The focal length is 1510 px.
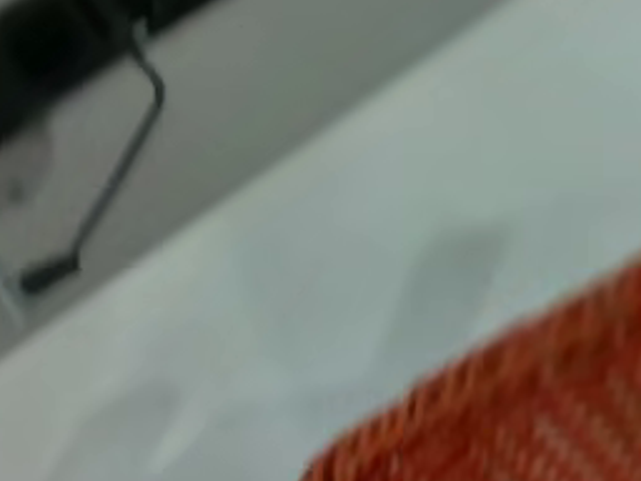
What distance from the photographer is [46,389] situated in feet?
2.416

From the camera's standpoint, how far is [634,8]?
68.9 cm

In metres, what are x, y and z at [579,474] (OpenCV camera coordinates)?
(0.073, 0.067, 0.427)

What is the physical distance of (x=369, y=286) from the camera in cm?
64.5

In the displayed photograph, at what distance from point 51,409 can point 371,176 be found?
7.15 inches

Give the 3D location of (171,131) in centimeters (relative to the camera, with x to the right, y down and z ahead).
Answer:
(-9.2, -6.8, 95.9)

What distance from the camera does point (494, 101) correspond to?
2.294 ft

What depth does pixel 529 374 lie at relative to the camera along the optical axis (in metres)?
0.416

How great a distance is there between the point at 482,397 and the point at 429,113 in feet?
1.065

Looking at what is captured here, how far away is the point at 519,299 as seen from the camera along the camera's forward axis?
0.573 meters

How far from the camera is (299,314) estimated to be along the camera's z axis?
26.02 inches

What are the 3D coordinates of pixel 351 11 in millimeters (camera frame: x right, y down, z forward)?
(20, -146, 966)

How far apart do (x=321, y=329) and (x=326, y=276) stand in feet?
0.121

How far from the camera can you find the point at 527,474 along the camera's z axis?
0.428m

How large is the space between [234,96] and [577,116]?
0.357m

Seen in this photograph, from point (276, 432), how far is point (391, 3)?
1.428ft

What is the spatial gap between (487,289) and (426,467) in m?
0.182

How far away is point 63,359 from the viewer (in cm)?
74.8
